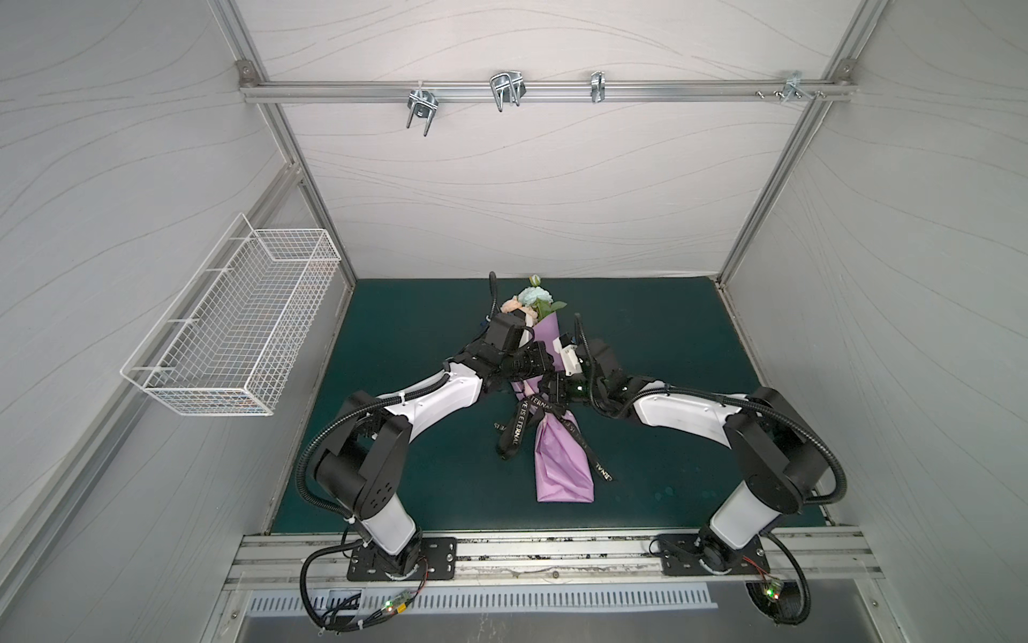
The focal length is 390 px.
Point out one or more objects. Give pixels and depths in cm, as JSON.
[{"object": "white wire basket", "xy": [229, 343], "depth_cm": 69.4}, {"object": "white vent grille strip", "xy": [264, 601], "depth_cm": 70.9}]
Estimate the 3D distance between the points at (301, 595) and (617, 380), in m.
0.67
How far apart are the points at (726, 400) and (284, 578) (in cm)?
83.8
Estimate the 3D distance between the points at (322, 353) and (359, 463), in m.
0.74
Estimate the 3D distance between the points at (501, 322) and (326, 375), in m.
0.59
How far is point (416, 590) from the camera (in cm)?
71.4
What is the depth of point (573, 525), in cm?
79.4
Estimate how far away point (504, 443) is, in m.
0.89
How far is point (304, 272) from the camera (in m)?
0.69
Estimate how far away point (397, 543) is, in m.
0.62
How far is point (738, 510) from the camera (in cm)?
58.1
